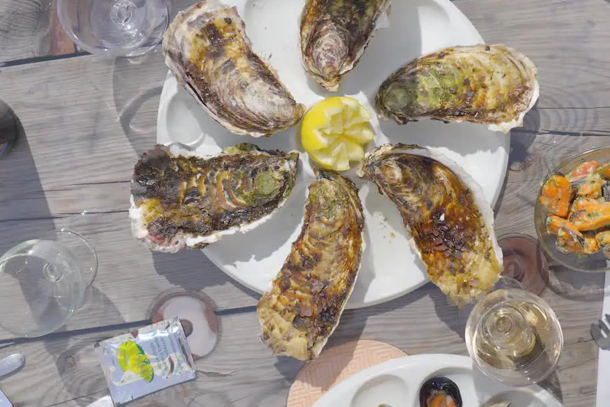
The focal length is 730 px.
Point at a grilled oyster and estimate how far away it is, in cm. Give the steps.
Location: (315, 272)
Endpoints: (286, 354), (347, 179)
Span in pixels = sqrt((347 - 286)**2 + (354 - 179)**2) = 185 px
Real span ~ 13.3 cm
Distance from the camera = focal length * real span / span in pixels = 730 * 13.3 / 185 = 52.5 cm
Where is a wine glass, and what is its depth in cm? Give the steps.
Location: (114, 7)
Endpoints: (57, 0), (169, 15)
Span in pixels = sqrt((169 - 57)**2 + (15 - 0)**2) = 113 px
Real span ~ 8.3 cm
Distance from the camera = focal length * real span / span in pixels = 730 * 8.3 / 113 = 53.6 cm
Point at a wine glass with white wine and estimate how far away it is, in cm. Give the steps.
Location: (514, 335)
Endpoints: (491, 290), (537, 382)
Span in pixels = sqrt((537 - 491)**2 + (382 - 290)**2) = 103 px
Real span ~ 7.3 cm
Distance from the camera = focal length * real span / span in pixels = 730 * 7.3 / 103 = 51.7 cm
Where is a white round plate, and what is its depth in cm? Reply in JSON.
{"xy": [378, 60], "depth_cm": 52.9}
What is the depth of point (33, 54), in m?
0.563
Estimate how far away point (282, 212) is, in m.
0.535
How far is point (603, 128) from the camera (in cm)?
54.8
